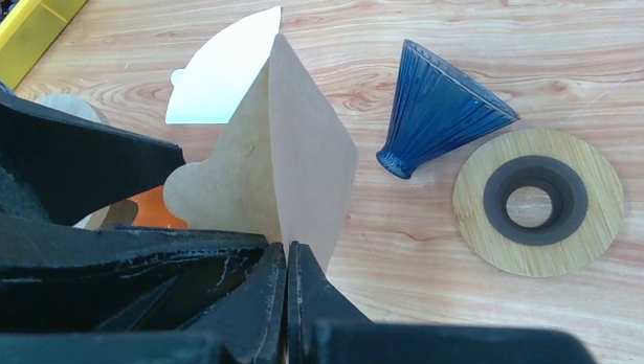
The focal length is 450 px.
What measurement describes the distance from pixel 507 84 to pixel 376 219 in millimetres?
142

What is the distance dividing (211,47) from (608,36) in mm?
336

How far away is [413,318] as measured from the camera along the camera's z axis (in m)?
0.329

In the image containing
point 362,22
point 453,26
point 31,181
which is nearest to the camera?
point 31,181

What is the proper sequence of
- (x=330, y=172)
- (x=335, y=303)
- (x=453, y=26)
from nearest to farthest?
(x=335, y=303)
(x=330, y=172)
(x=453, y=26)

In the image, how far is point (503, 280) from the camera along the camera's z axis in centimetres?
31.8

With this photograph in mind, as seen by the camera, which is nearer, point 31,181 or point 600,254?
point 31,181

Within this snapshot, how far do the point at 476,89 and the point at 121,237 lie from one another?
25.7 cm

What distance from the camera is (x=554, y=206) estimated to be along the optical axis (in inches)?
12.31

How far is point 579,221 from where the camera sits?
0.291 meters

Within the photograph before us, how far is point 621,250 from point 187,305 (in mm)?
292

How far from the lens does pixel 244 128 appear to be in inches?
5.45

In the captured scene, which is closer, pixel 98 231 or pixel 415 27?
pixel 98 231

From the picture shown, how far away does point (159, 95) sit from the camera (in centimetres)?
45.6

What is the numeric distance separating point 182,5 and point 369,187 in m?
0.292

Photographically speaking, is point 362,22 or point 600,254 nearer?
point 600,254

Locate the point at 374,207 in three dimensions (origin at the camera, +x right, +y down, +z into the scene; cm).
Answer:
(4.1, 2.0, 35.9)

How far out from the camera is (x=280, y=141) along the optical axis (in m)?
0.142

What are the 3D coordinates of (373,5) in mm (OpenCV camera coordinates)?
(44, -155, 405)

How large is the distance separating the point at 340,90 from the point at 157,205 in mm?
182

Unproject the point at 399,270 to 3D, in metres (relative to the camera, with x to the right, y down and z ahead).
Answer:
(0.058, 0.067, 0.340)

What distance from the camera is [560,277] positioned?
308 millimetres

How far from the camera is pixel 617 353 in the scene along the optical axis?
28.9cm
